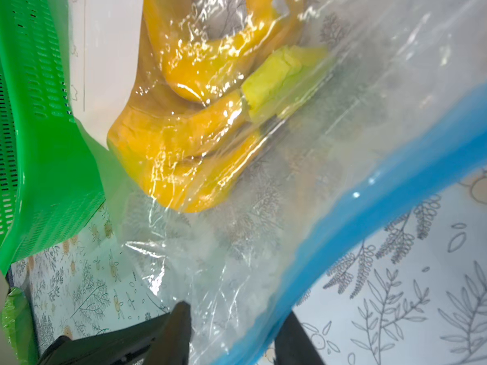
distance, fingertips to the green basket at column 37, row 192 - 6.8 inches
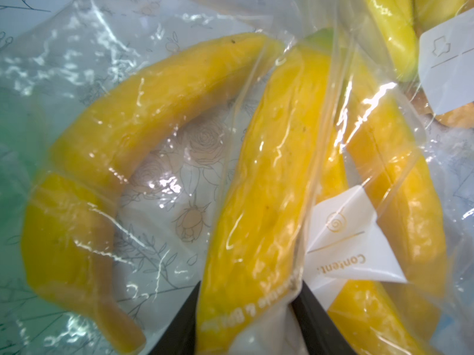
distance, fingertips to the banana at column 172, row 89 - 4.4 inches
